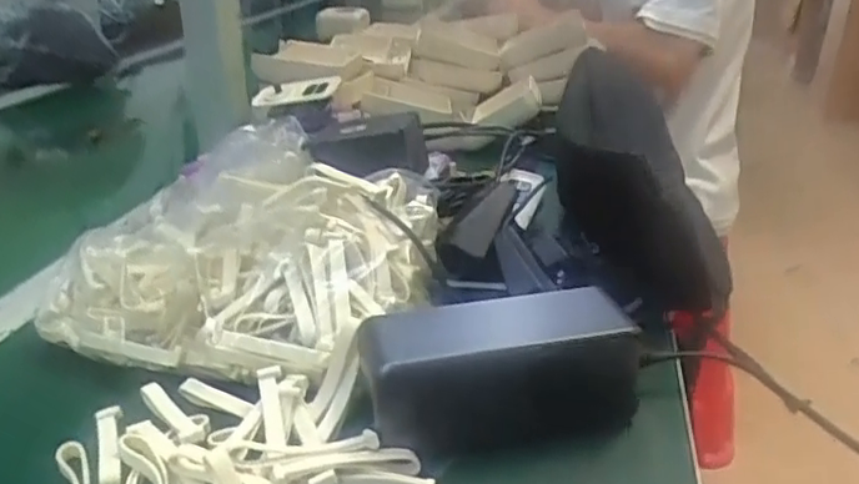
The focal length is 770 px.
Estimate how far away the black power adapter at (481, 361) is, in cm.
37.3
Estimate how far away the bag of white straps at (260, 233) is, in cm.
46.2
